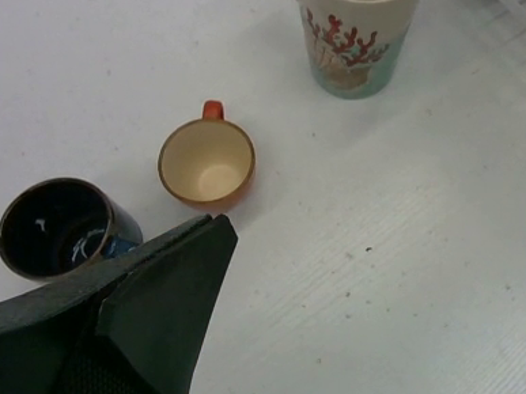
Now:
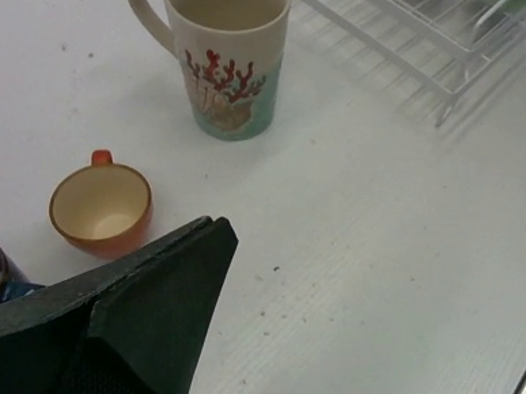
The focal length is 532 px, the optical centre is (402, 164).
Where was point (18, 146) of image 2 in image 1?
[141, 74]
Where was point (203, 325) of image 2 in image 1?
on the gripper
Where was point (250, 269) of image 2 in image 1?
[343, 245]
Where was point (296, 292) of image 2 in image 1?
[385, 279]
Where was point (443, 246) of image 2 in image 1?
out of view
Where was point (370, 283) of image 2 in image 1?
[462, 283]
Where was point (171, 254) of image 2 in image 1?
on the gripper
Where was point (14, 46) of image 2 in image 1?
out of view
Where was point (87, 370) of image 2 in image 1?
on the gripper
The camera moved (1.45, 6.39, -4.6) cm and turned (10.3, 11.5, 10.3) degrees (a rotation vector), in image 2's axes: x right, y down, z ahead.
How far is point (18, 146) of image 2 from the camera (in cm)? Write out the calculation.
In image 1: (141, 74)
Lens distortion: too large to triangulate
Depth ≈ 43.9 cm
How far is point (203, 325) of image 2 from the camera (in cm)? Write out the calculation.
In image 1: it moves with the camera, so can't triangulate
Depth ≈ 13.4 cm
